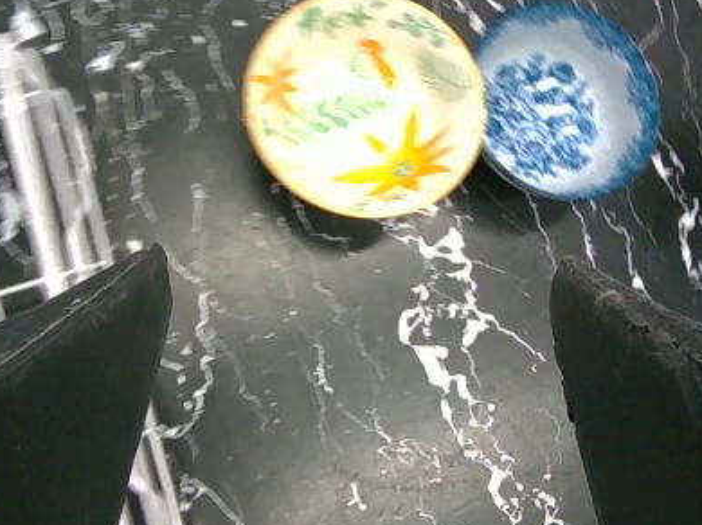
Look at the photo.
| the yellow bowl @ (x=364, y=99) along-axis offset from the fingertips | 0.212 meters |
